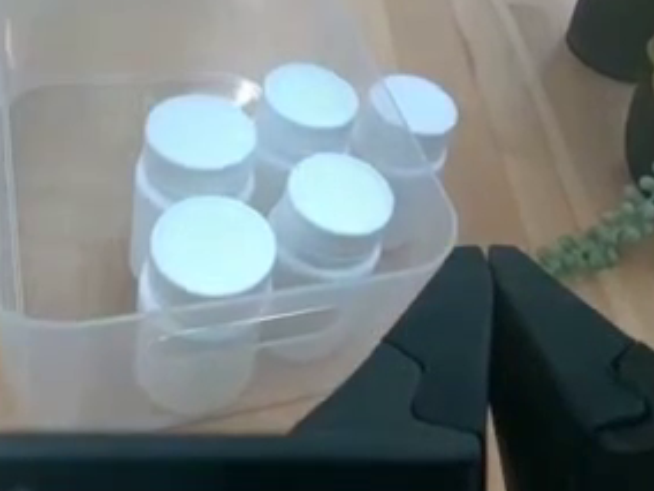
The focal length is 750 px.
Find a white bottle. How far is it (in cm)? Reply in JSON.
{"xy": [194, 162], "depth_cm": 23.6}
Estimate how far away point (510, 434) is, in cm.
8.5
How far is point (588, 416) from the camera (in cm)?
6.2
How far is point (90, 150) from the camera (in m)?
0.323
